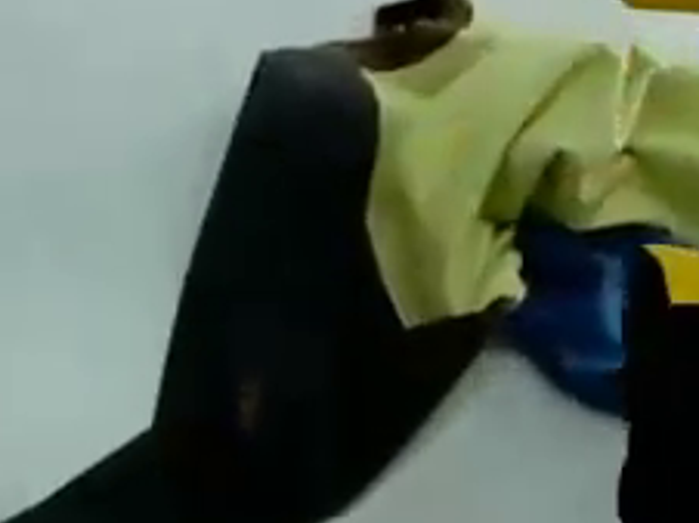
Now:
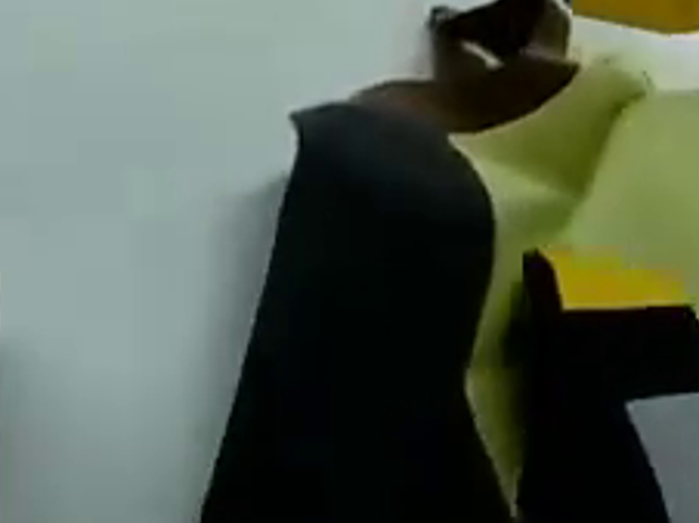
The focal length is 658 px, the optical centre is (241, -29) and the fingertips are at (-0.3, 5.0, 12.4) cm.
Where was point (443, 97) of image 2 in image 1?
[374, 51]
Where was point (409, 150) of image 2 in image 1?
[330, 73]
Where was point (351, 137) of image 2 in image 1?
[291, 68]
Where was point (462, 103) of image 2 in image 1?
[385, 55]
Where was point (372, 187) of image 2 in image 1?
[296, 99]
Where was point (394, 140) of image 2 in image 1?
[320, 68]
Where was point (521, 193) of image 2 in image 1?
[400, 105]
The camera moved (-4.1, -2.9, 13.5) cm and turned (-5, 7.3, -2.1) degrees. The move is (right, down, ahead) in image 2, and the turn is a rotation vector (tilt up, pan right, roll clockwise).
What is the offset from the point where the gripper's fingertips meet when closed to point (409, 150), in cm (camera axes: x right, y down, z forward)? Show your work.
Match in image 1: (330, 73)
Lens distortion: small
Corrected for the turn = (330, 73) rotated by (5, -7.3, 2.1) degrees = (242, 16)
Shift in x = 242 - 409 = -167 px
Pixels from centre = 242 - 241 = 1 px
Depth = (focal length × move right - pixels from centre × move ahead) / shift = (658 × (-4.1) - 1 × 13.5) / (-167) = (-2697.8 - 13.5) / (-167) = -2711.3 / (-167) = 16.2 cm
Right of the camera ≈ 4.4 cm
Down from the camera ≈ 4.6 cm
Offset = (right, down, depth) - fingertips = (4.4, 4.6, 16.2) - (-0.3, 5.0, 12.4) = (4.7, -0.4, 3.8) cm
Between the fingers? no
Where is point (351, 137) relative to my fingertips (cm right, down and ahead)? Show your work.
Match in image 1: (291, 68)
Lens distortion: small
Corrected for the turn = (291, 68) rotated by (5, -7.3, 2.1) degrees = (204, 10)
Shift in x = 204 - 351 = -147 px
Pixels from centre = 204 - 241 = -37 px
Depth = (focal length × move right - pixels from centre × move ahead) / shift = (658 × (-4.1) - (-37) × 13.5) / (-147) = (-2697.8 - (-499.5)) / (-147) = -2198.3 / (-147) = 15.0 cm
Right of the camera = (x - centre x) × depth / focal length = (351 - 241) × 15.0 / 658 = 2.5 cm
Down from the camera = (y - centre y) × depth / focal length = (137 - (-29)) × 15.0 / 658 = 3.8 cm
Offset = (right, down, depth) - fingertips = (2.5, 3.8, 15.0) - (-0.3, 5.0, 12.4) = (2.8, -1.2, 2.6) cm
Between the fingers? no
